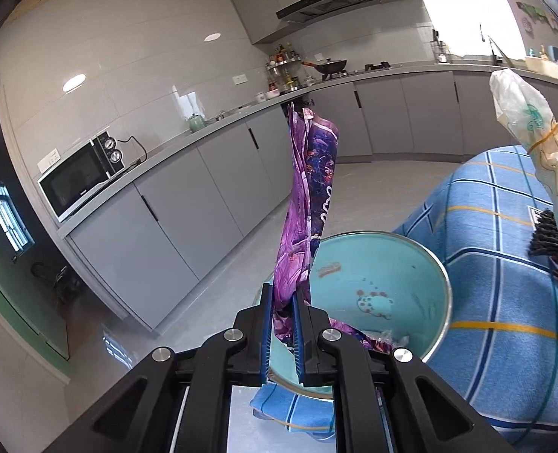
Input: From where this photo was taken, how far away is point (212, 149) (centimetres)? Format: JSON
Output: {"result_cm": 119.8}
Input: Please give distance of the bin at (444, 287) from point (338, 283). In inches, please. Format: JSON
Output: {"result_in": 7.1}
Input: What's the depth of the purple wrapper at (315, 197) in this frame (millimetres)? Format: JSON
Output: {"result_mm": 134}
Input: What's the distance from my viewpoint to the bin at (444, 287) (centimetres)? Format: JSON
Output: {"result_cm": 18.1}
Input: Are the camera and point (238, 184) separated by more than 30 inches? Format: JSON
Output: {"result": true}
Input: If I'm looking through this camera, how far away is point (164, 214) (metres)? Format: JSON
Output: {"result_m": 1.036}
